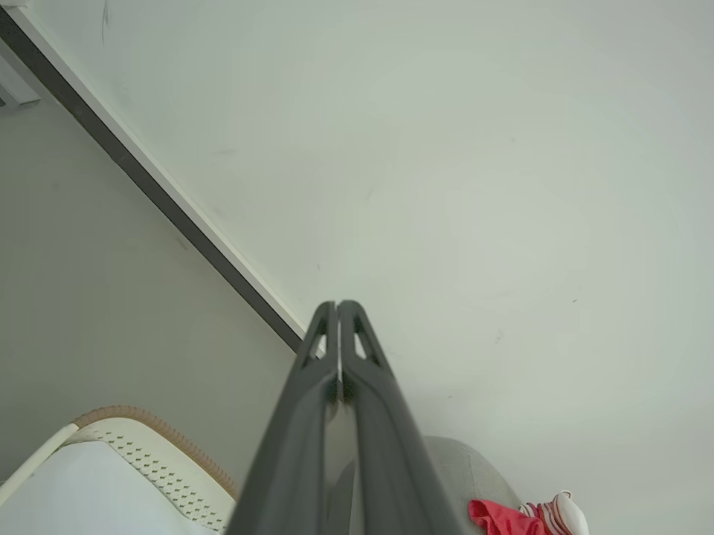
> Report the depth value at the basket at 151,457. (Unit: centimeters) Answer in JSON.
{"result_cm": 37.9}
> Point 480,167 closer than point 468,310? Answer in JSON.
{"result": true}
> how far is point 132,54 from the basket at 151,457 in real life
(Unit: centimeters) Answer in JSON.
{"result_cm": 61.3}
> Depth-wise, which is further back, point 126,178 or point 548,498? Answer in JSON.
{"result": "point 548,498"}
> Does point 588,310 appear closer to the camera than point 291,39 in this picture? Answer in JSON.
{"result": false}
